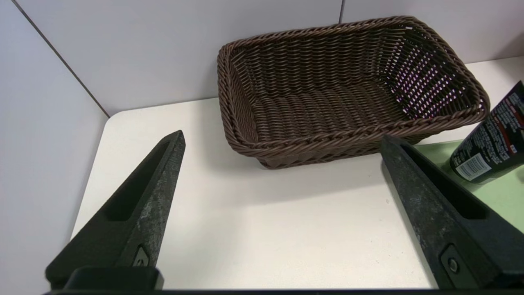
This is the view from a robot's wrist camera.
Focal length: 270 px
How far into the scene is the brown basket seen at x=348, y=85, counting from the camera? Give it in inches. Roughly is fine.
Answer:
It's about 17 in away.
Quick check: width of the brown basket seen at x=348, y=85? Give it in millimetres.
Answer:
I'd say 190 mm.
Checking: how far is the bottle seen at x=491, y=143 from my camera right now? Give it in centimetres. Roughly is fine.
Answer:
It's 27 cm away.
